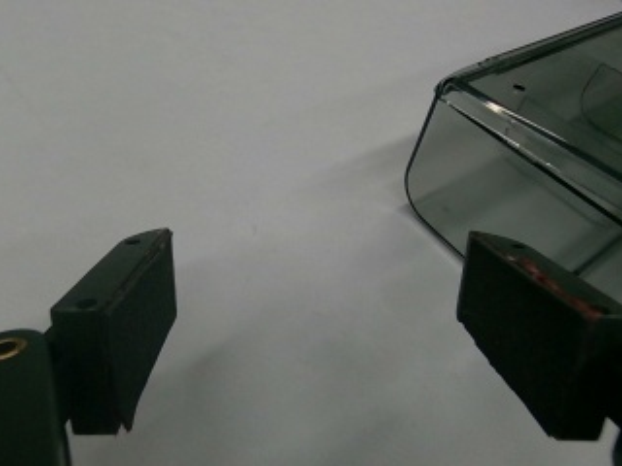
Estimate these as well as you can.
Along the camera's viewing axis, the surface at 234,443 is 13.8 cm out.
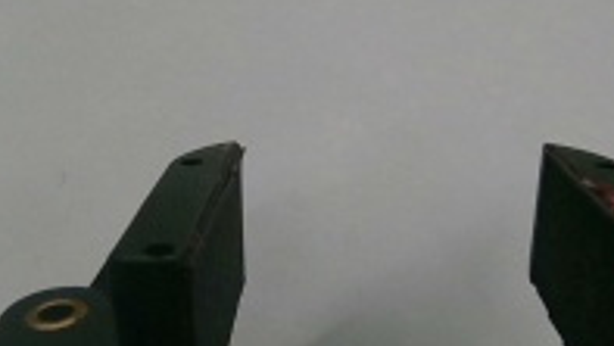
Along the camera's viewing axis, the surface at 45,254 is 16.1 cm out.
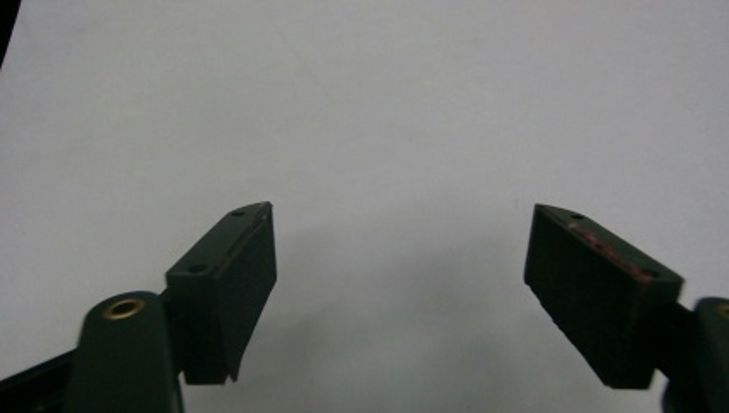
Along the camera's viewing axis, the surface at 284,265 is 17.3 cm out.
